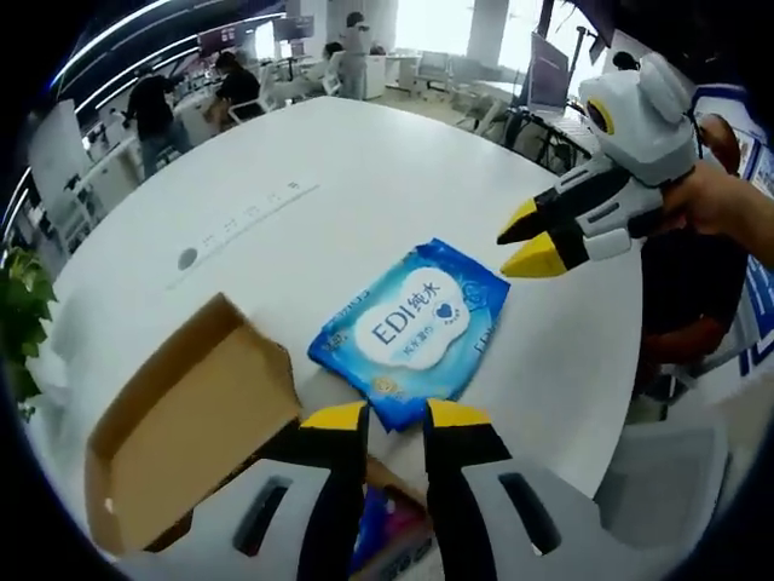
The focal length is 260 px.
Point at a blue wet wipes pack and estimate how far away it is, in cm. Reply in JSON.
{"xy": [409, 339], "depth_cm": 20.4}
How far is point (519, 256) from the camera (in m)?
0.17
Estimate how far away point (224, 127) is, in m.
1.65
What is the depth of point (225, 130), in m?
1.67
